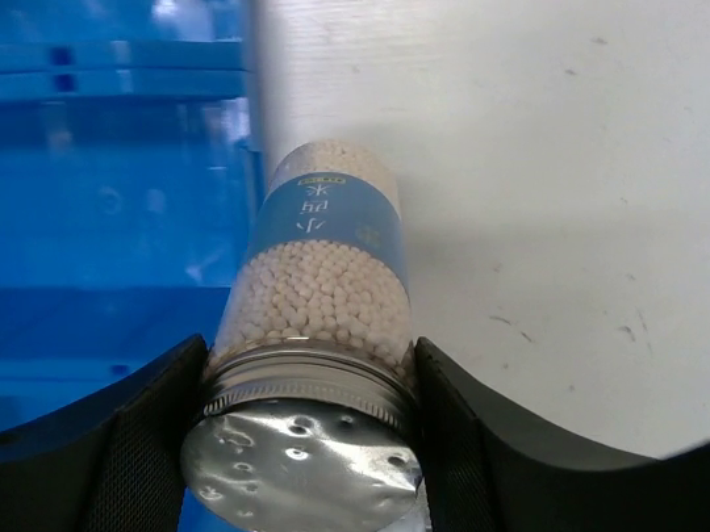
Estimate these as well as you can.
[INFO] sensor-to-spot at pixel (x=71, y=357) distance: 26.4 centimeters
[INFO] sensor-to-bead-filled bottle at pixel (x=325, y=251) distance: 14.9 centimeters
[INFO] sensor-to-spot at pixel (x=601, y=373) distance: 36.9 centimeters
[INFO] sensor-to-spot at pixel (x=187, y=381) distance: 12.4 centimeters
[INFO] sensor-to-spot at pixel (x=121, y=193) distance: 34.5 centimeters
